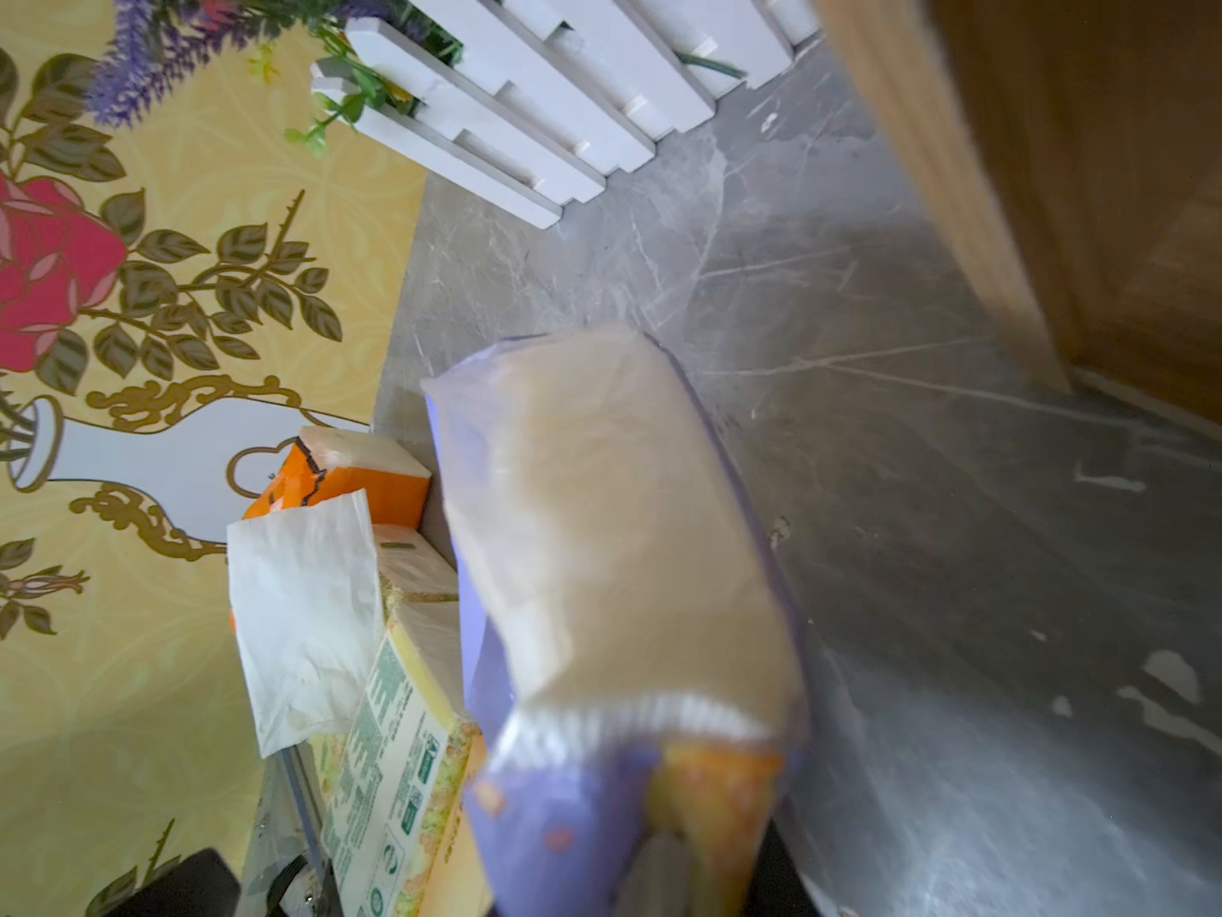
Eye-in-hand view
the white tissue sheet located at [299, 555]_width ... 8.0 centimetres
distance from camera to the white tissue sheet located at [299, 555] ... 27.1 centimetres
